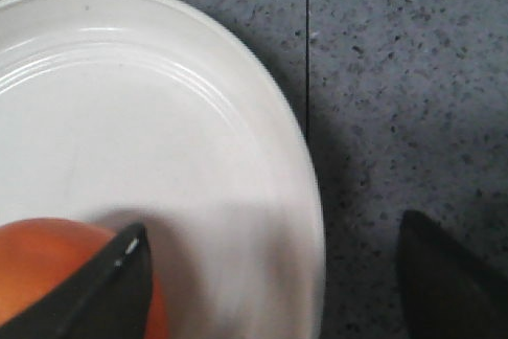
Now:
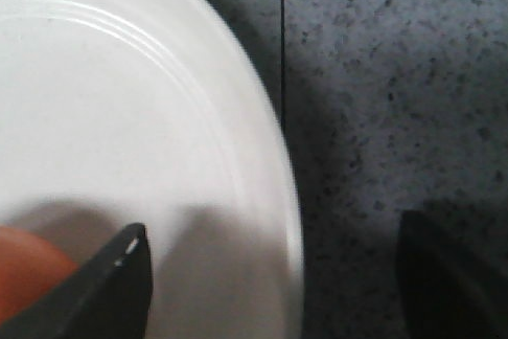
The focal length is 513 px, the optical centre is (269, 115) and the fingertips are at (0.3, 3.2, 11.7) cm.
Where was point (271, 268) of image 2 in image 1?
[298, 261]
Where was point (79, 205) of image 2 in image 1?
[143, 212]
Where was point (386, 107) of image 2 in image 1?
[389, 137]
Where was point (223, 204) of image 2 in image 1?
[259, 212]
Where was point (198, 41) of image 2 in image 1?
[243, 82]
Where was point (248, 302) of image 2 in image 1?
[279, 291]
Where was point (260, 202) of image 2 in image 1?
[289, 209]
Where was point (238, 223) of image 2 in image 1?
[271, 227]
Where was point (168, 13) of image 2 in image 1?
[220, 61]
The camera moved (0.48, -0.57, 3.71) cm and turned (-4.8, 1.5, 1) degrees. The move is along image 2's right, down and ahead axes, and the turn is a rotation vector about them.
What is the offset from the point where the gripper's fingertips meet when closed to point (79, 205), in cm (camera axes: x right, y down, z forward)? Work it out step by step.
Same point in image 1: (143, 212)
Lens distortion: small
Corrected for the turn = (143, 212) rotated by (4.8, -1.5, -1) degrees = (132, 171)
Shift in x = 132 - 79 = 53 px
Pixels from centre = 132 - 269 = -137 px
Depth = (focal length × move right - pixels from centre × move ahead) / shift = (513 × 0.48 - (-137) × 3.71) / 53 = (246.24 - (-508.27)) / 53 = 754.51 / 53 = 14.2 cm
Right of the camera = (x - centre x) × depth / focal length = (79 - 269) × 14.2 / 513 = -5.3 cm
Down from the camera = (y - centre y) × depth / focal length = (205 - 115) × 14.2 / 513 = 2.5 cm
Offset = (right, down, depth) - fingertips = (-5.3, 2.5, 14.2) - (0.3, 3.2, 11.7) = (-5.6, -0.7, 2.5) cm
Between the fingers? no
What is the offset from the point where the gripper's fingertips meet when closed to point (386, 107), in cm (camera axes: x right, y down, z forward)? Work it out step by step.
Same point in image 1: (389, 137)
Lens distortion: small
Corrected for the turn = (389, 137) rotated by (4.8, -1.5, -1) degrees = (375, 92)
Shift in y = 92 - 107 = -15 px
Pixels from centre = 92 - 115 = -23 px
Depth = (focal length × move down - pixels from centre × move ahead) / shift = (513 × (-0.57) - (-23) × 3.71) / (-15) = (-292.41 - (-85.33)) / (-15) = -207.08 / (-15) = 13.8 cm
Right of the camera = (x - centre x) × depth / focal length = (386 - 269) × 13.8 / 513 = 3.1 cm
Down from the camera = (y - centre y) × depth / focal length = (107 - 115) × 13.8 / 513 = -0.2 cm
Offset = (right, down, depth) - fingertips = (3.1, -0.2, 13.8) - (0.3, 3.2, 11.7) = (2.8, -3.4, 2.1) cm
Between the fingers? no
